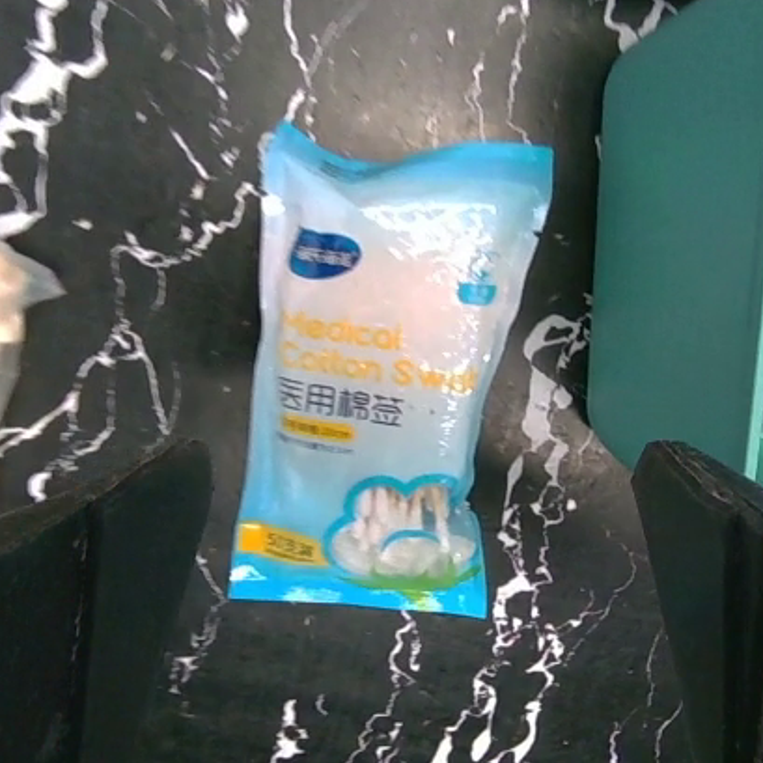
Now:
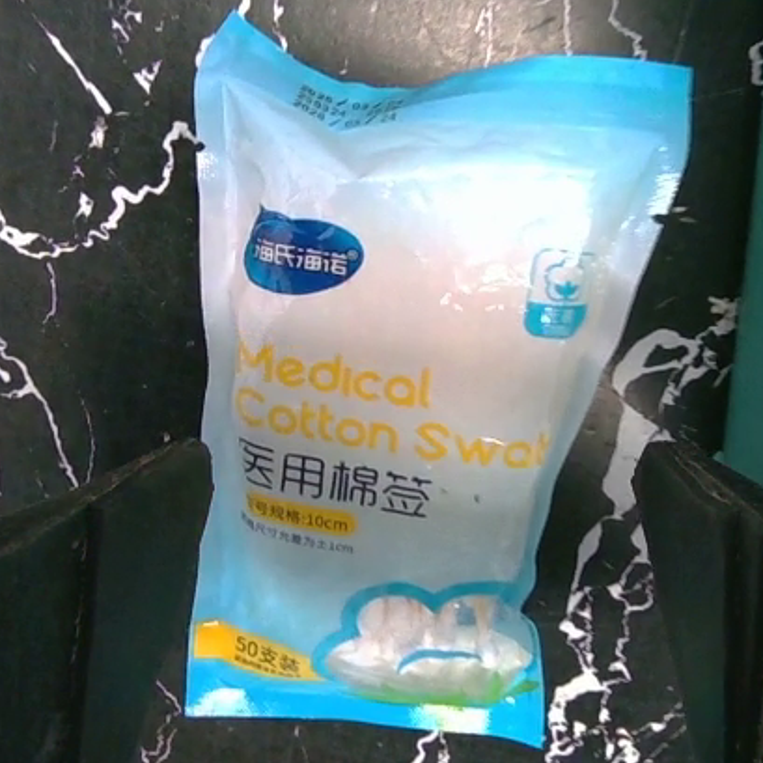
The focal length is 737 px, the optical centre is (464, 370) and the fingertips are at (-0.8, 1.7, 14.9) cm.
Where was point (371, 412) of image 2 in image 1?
[364, 354]
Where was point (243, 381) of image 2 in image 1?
[284, 337]
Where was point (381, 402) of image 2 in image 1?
[371, 346]
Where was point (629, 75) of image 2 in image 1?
[518, 153]
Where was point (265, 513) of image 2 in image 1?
[294, 429]
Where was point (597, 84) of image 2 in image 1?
[499, 158]
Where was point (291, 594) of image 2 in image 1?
[310, 489]
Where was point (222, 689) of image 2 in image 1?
[255, 578]
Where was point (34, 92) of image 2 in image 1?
[162, 166]
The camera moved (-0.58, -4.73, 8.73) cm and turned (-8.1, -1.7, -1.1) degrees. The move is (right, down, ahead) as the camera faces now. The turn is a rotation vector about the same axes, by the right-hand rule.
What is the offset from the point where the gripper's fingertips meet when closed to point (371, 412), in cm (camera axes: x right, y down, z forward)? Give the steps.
Same point in image 1: (364, 354)
Lens distortion: small
With the camera's turn undone = (364, 354) rotated by (8.1, 1.7, 1.1) degrees = (386, 247)
Parallax in y = 247 − 412 = -165 px
Pixels from centre = 247 − 370 = -123 px
Depth = (focal length × move down − pixels from centre × move ahead) / parallax = (737 × (-4.73) − (-123) × 8.73) / (-165) = (-3486.01 − (-1073.79)) / (-165) = -2412.22 / (-165) = 14.6 cm
Right of the camera = (x − centre x) × depth / focal length = (371 − 464) × 14.6 / 737 = -1.8 cm
Down from the camera = (y − centre y) × depth / focal length = (412 − 370) × 14.6 / 737 = 0.8 cm
From the fingertips = (right, down, depth) − fingertips = (-1.8, 0.8, 14.6) − (-0.8, 1.7, 14.9) = (-1.0, -0.9, -0.3) cm
Is that point where the fingertips would close? maybe
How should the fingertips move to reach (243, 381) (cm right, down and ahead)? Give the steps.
Same point in image 1: (284, 337)
Lens distortion: small
With the camera's turn undone = (284, 337) rotated by (8.1, 1.7, 1.1) degrees = (306, 229)
Parallax in y = 229 − 381 = -152 px
Pixels from centre = 229 − 370 = -141 px
Depth = (focal length × move down − pixels from centre × move ahead) / parallax = (737 × (-4.73) − (-141) × 8.73) / (-152) = (-3486.01 − (-1230.93)) / (-152) = -2255.08 / (-152) = 14.8 cm
Right of the camera = (x − centre x) × depth / focal length = (243 − 464) × 14.8 / 737 = -4.4 cm
Down from the camera = (y − centre y) × depth / focal length = (381 − 370) × 14.8 / 737 = 0.2 cm
From the fingertips = (right, down, depth) − fingertips = (-4.4, 0.2, 14.8) − (-0.8, 1.7, 14.9) = (-3.6, -1.5, -0.1) cm
Is that point where the fingertips would close? maybe
